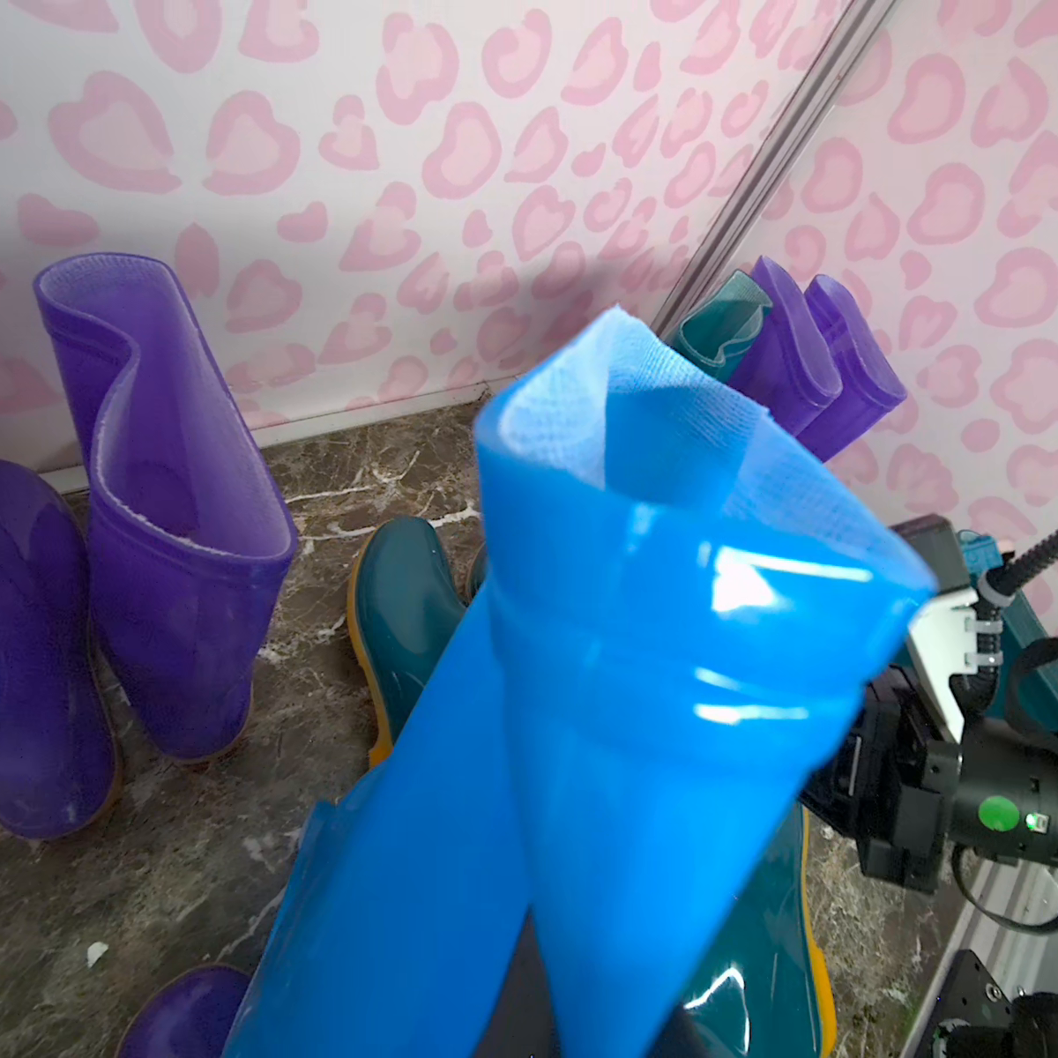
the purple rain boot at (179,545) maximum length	279 mm
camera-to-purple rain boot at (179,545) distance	200 mm
